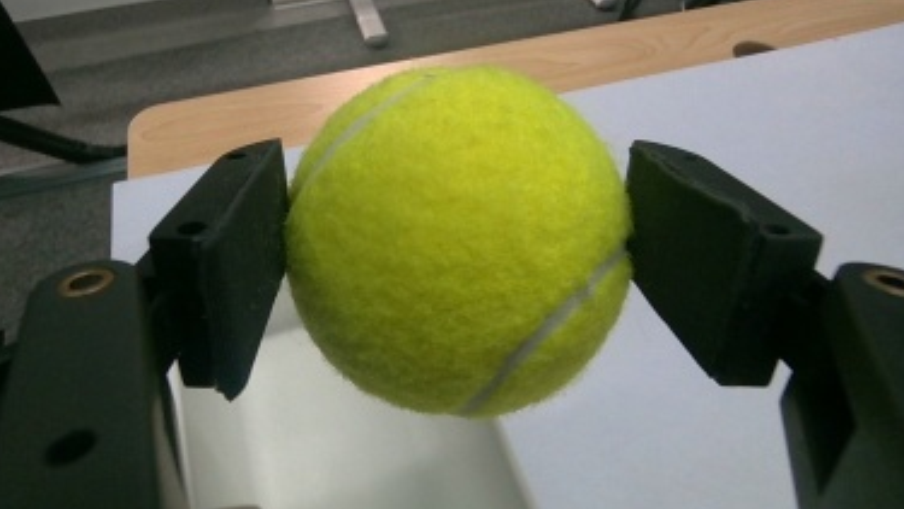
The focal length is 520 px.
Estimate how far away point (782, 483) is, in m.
0.234
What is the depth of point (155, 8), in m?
1.545
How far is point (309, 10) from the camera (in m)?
1.622
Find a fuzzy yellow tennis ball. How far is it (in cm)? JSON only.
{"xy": [459, 223], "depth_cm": 8.7}
